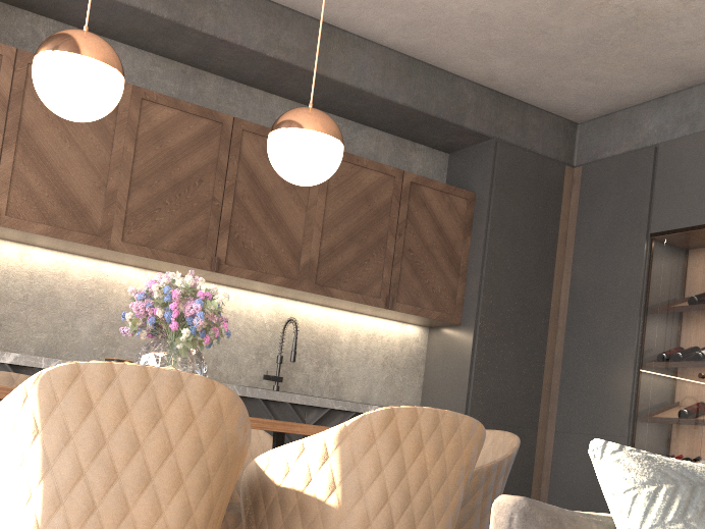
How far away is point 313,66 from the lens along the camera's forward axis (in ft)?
17.1

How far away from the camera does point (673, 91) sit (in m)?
5.55

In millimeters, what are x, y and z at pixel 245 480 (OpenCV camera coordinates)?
(-259, 518, 2126)

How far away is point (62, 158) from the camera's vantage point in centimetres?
458

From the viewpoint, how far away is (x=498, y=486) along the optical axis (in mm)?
2797

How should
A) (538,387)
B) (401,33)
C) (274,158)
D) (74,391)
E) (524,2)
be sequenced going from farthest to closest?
1. (538,387)
2. (401,33)
3. (524,2)
4. (274,158)
5. (74,391)

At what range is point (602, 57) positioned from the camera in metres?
5.25

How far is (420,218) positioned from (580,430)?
1668 mm

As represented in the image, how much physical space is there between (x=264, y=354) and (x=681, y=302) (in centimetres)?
246

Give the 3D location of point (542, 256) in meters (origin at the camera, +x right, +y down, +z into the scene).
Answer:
(1.25, -0.05, 5.94)

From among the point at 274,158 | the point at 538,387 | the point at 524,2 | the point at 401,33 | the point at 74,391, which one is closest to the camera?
the point at 74,391

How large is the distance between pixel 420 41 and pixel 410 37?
7cm

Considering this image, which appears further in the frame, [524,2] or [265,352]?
[265,352]

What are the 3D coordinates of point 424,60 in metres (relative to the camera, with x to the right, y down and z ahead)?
(0.43, -1.21, 5.60)

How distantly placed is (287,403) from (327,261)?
3.06 feet

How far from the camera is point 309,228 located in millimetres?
5240

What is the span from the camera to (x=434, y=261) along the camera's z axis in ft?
18.6

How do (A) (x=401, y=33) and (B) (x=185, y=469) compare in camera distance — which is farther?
(A) (x=401, y=33)

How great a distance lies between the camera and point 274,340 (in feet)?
17.8

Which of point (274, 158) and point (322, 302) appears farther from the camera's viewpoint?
point (322, 302)

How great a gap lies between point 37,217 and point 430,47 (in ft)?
7.96

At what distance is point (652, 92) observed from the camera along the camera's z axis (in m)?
5.61

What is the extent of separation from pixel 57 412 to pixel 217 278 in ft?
11.4
